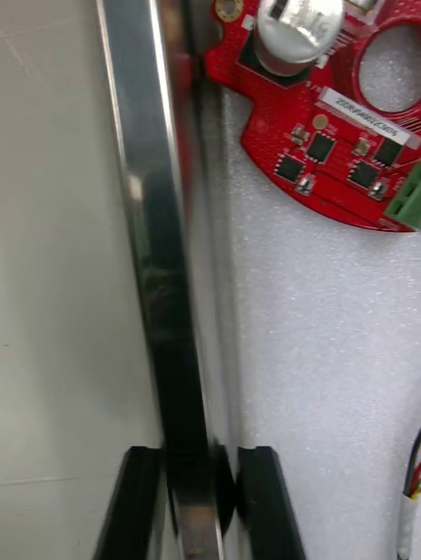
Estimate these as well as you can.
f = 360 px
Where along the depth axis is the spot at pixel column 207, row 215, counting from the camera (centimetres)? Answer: 9.3 cm or so.
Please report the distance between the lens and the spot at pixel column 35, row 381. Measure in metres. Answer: Approximately 0.112 m.
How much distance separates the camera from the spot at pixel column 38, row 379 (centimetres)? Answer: Its depth is about 11.2 cm.
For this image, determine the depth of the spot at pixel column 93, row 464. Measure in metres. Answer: 0.120 m from the camera.
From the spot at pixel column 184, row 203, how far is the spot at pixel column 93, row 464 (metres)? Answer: Roughly 0.098 m in a straight line.
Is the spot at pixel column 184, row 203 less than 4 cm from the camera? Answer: Nope.
